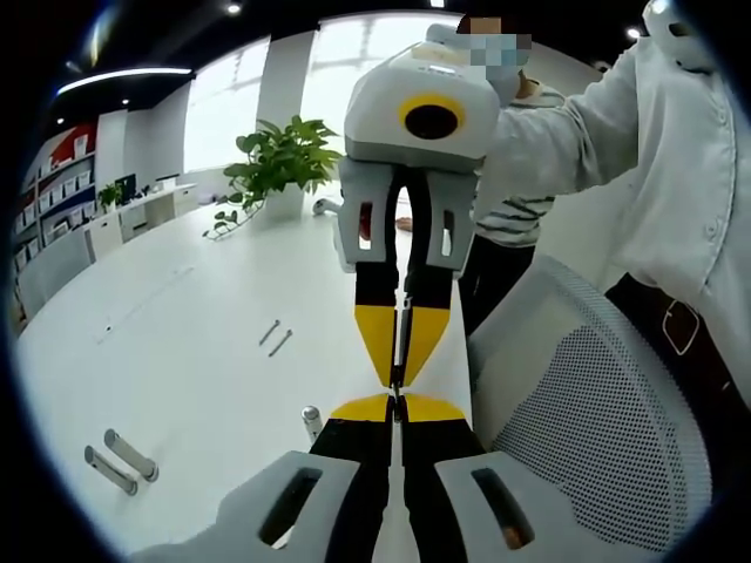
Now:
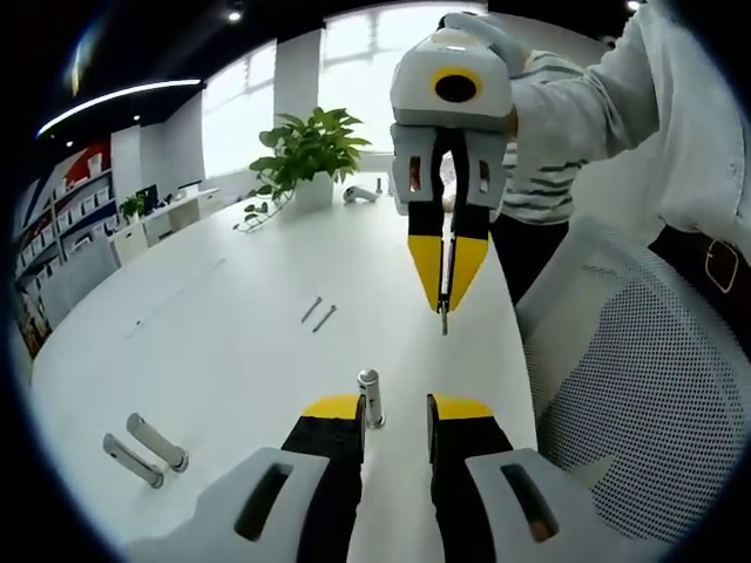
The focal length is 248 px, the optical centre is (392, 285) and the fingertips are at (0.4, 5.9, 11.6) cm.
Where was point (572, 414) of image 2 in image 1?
[515, 449]
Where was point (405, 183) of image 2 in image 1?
[353, 236]
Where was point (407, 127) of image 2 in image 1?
[360, 162]
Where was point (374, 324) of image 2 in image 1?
[327, 353]
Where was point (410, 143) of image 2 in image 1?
[361, 183]
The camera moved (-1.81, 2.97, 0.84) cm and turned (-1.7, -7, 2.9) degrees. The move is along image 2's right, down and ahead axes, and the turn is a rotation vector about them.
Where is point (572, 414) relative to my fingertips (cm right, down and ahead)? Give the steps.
In image 1: (515, 449)
Lens distortion: too large to triangulate
Depth by eye ≈ 17.8 cm
Right of the camera ≈ 18.3 cm
Down from the camera ≈ 13.1 cm
From the fingertips = (right, down, depth) − fingertips = (18.3, 13.1, 17.8) − (0.4, 5.9, 11.6) = (17.9, 7.2, 6.2) cm
Is that point where the fingertips would close? no
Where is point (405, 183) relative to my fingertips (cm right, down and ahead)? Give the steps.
In image 1: (353, 236)
Lens distortion: too large to triangulate
Depth by eye ≈ 15.2 cm
Right of the camera ≈ 0.8 cm
Down from the camera ≈ -6.7 cm
From the fingertips = (right, down, depth) − fingertips = (0.8, -6.7, 15.2) − (0.4, 5.9, 11.6) = (0.4, -12.6, 3.6) cm
Is that point where the fingertips would close? no
